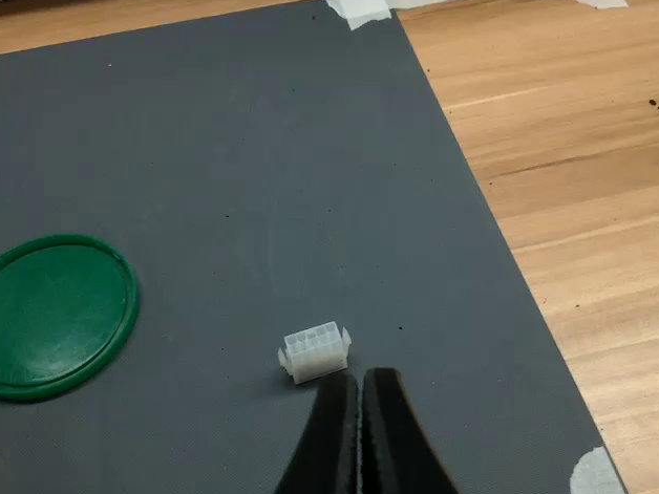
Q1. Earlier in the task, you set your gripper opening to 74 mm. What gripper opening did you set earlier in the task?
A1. 74 mm

Q2. Which lies at a shorter distance from the camera: the surface at 57,87 or the white terminal seen at 314,352? Tell me briefly.
A2. That's the white terminal seen at 314,352.

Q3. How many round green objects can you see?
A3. There is one round green object.

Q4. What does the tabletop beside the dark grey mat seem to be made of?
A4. It seems to be made of wood.

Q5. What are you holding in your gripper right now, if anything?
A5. Nothing, it looks empty

